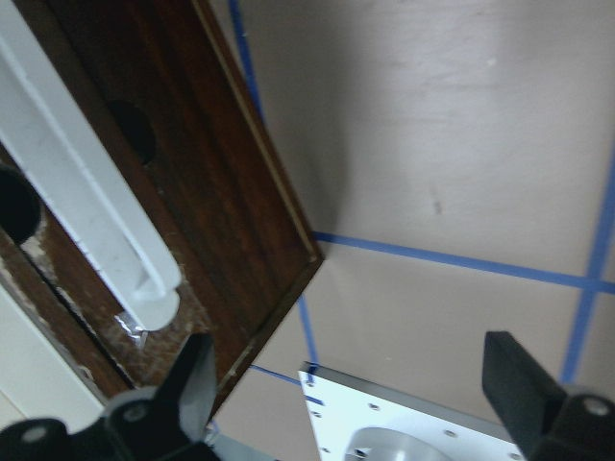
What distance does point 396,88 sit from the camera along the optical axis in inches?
11.22

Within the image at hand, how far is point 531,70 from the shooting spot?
24.5 cm

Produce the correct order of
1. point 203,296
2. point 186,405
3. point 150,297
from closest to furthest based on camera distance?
point 186,405 → point 150,297 → point 203,296

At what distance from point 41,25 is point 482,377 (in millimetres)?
248

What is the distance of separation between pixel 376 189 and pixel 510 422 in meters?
0.232

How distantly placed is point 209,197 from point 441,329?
0.745 ft

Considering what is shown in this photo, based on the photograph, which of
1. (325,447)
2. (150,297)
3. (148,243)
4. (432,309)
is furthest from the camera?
(325,447)

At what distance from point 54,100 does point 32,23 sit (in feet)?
0.199

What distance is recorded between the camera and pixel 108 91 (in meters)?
0.244

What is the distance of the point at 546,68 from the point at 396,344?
0.894 feet

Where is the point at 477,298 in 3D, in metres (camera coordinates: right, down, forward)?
(0.126, 0.054, 0.350)

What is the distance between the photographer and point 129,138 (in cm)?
25.2

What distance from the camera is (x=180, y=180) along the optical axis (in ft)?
0.912

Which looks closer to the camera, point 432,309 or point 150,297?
point 150,297

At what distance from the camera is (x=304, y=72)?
307 mm

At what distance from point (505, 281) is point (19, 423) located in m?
0.310

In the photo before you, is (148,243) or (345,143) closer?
(148,243)

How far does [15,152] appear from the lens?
197 millimetres

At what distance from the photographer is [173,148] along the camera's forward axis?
276mm

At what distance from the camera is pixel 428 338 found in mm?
401

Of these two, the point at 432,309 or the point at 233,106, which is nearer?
the point at 233,106

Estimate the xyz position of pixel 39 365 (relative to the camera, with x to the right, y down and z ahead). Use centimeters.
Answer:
(-13.0, 6.4, 21.1)

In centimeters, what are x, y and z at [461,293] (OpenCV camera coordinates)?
(11.5, 5.1, 35.5)
